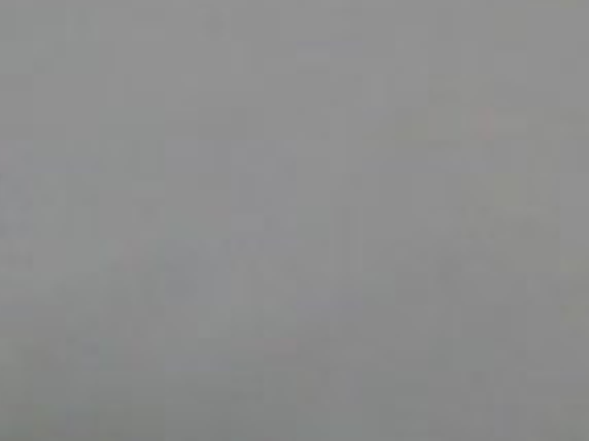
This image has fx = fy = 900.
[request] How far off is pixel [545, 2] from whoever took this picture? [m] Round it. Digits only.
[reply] 0.27
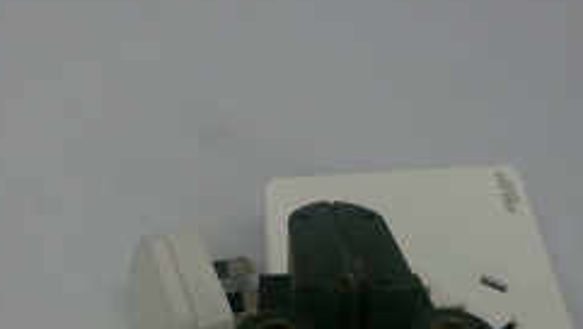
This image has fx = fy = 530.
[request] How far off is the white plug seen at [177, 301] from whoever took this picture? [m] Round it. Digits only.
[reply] 0.13
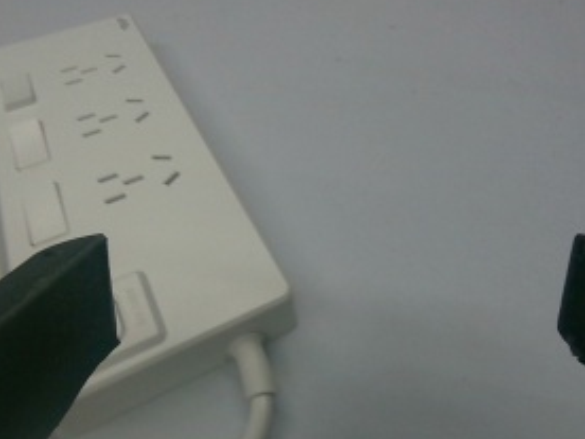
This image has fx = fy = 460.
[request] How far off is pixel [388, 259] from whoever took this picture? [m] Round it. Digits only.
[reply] 0.19
